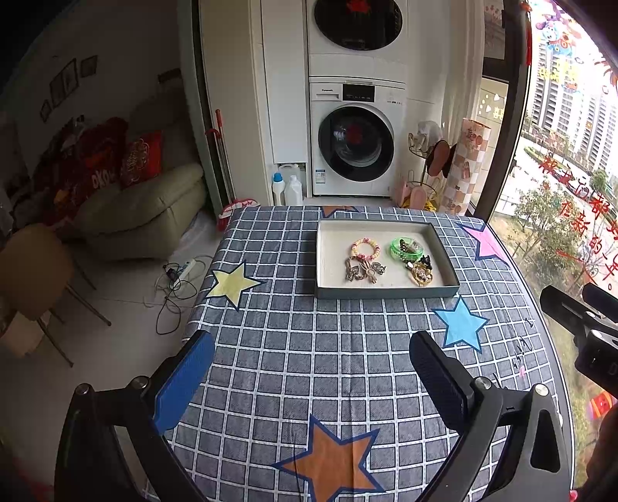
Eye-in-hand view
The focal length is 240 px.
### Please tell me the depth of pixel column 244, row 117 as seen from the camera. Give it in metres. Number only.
1.025

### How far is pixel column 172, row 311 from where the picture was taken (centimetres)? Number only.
108.4

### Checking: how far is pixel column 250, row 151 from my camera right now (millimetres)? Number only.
1166

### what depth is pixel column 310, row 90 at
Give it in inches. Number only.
45.5

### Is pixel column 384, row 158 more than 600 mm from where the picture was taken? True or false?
true

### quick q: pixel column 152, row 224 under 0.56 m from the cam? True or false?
false

